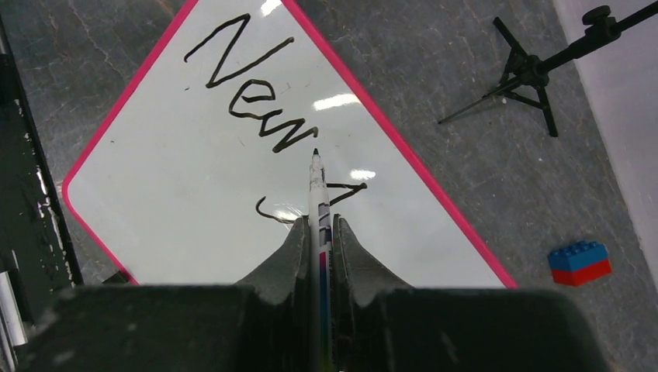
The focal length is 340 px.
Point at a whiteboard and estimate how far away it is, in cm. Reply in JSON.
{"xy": [174, 172], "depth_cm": 25.7}
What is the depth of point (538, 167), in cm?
47.1
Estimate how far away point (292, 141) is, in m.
0.221
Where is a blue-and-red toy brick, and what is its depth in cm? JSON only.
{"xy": [579, 263], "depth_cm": 43.3}
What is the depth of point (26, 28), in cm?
33.9
